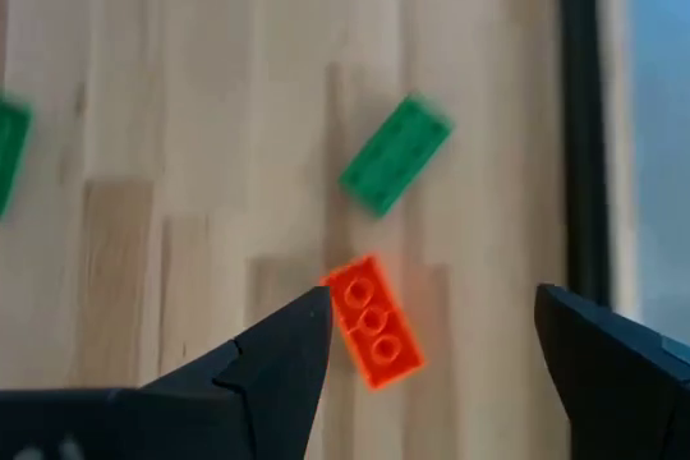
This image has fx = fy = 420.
the red block at (375, 323) lateral side: left
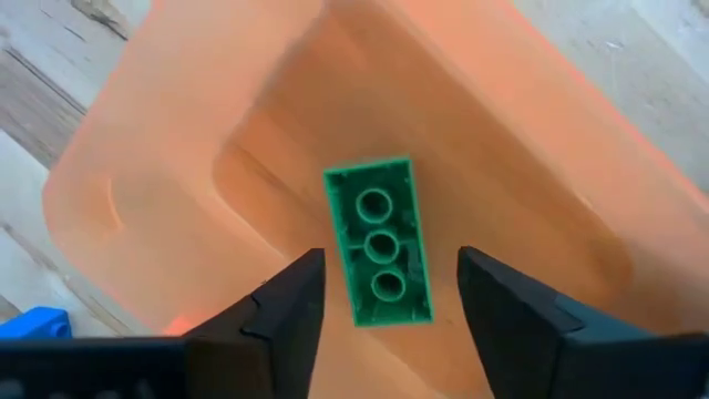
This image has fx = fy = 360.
the orange bin at (166, 144) lateral side: left
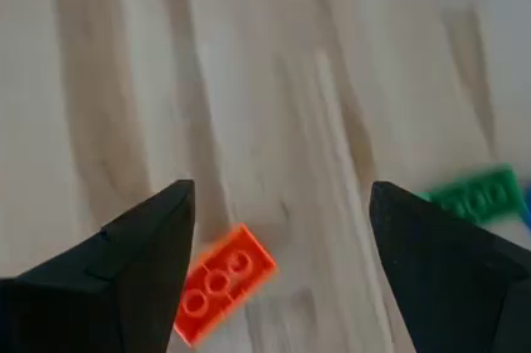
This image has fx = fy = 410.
the red block at (223, 280) lateral side: left
